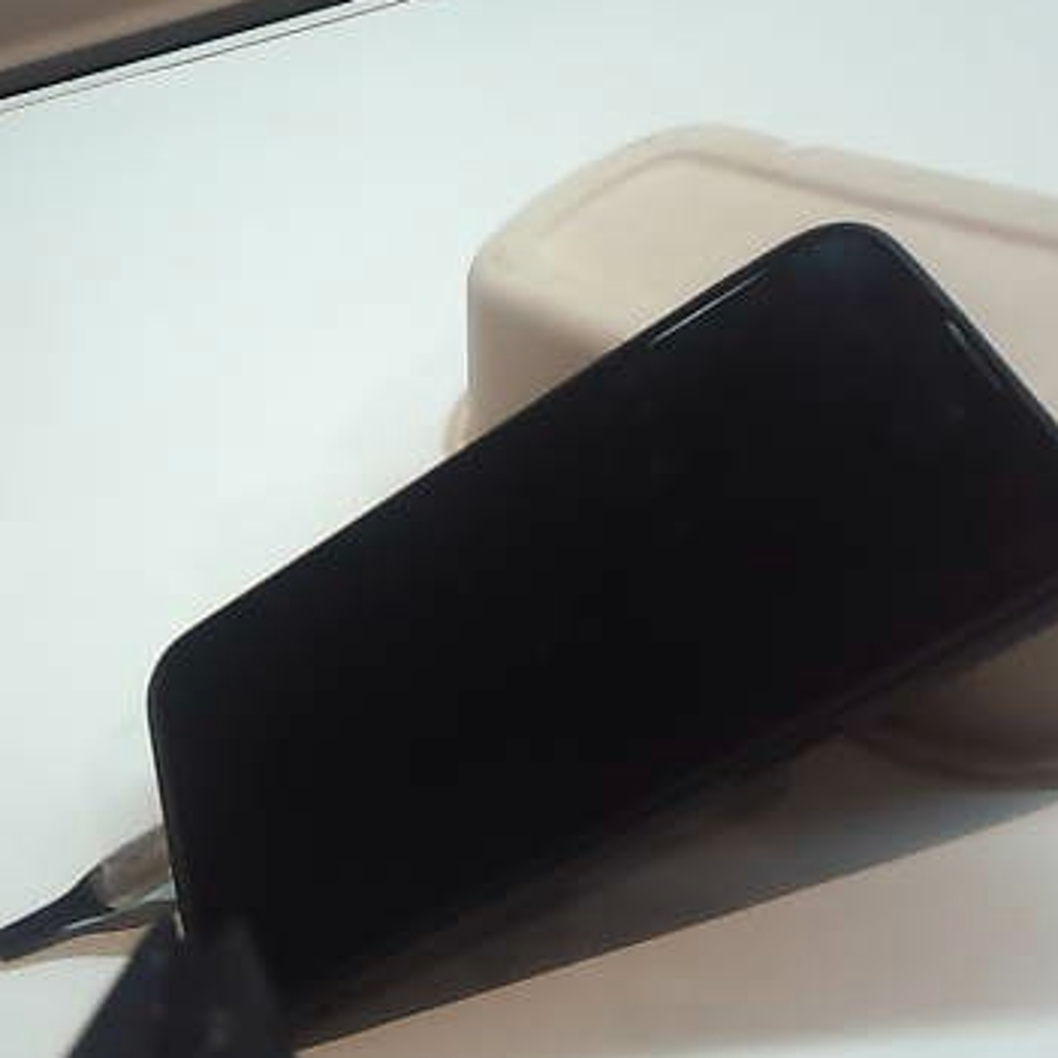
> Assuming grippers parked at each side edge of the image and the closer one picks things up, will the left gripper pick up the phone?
no
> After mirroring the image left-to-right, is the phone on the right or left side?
left
